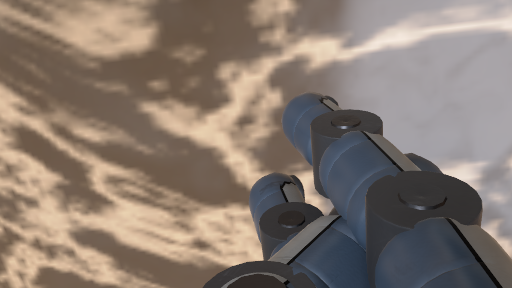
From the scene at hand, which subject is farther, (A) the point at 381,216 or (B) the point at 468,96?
(B) the point at 468,96

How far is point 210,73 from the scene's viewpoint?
21.6cm

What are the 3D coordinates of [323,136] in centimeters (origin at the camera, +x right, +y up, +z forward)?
(1.5, 0.2, 10.0)

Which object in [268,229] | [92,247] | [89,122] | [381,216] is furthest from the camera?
[92,247]

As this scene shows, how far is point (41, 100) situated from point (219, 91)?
3.35 inches

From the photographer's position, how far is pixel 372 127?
10.1cm

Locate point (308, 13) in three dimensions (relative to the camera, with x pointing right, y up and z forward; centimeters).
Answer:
(2.3, 5.7, 20.5)

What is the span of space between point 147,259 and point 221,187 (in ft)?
0.211

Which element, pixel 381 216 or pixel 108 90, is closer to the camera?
pixel 381 216

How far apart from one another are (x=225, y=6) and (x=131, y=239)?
13.7 centimetres

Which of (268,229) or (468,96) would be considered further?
(468,96)

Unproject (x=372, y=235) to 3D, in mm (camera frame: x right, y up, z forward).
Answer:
(19, -15, 74)

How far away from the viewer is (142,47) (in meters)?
0.211

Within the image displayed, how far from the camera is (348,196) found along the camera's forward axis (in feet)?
0.282

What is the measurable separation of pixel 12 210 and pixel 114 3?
0.127 meters

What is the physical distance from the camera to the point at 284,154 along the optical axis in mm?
235

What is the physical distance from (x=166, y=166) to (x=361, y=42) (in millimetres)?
113

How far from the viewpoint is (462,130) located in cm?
23.0

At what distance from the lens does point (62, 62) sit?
0.214 meters

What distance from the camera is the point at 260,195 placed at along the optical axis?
12.8 cm

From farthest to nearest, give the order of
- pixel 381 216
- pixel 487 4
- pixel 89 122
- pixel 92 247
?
pixel 92 247 > pixel 89 122 > pixel 487 4 > pixel 381 216

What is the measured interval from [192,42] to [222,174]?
6.9cm

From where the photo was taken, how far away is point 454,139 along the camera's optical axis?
0.232 meters
